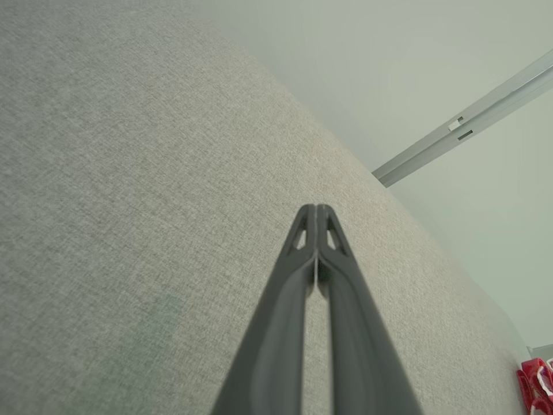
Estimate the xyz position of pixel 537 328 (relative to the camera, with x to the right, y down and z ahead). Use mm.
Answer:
(985, 462, 953)

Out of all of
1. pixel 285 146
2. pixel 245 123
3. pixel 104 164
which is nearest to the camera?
pixel 104 164

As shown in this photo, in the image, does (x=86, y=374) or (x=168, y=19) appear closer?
(x=86, y=374)

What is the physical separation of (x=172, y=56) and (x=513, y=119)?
71.3cm

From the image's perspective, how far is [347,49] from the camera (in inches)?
22.95

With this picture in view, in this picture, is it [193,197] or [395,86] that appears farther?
[395,86]

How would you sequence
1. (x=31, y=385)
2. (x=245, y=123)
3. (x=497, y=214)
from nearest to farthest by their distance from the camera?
(x=31, y=385) → (x=245, y=123) → (x=497, y=214)

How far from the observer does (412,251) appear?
0.365 meters

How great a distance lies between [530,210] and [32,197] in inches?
38.50

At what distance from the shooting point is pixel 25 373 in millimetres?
114

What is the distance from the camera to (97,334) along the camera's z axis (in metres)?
0.132

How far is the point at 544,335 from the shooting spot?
0.967 m

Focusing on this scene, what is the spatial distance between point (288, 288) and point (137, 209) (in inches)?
5.05

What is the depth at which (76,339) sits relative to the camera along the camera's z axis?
12.7cm

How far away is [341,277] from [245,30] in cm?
69.2

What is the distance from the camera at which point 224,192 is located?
0.209 meters

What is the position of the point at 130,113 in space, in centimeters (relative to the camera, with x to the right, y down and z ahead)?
(-9.8, -6.4, 19.4)

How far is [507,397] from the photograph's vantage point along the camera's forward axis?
34.5 cm

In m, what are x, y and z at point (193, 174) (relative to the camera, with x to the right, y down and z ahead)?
(-0.058, -0.024, 0.201)

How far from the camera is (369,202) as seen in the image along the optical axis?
356 mm

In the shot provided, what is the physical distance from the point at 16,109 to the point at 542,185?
0.954m

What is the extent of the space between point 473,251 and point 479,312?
492 millimetres

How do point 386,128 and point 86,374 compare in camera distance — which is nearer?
point 86,374
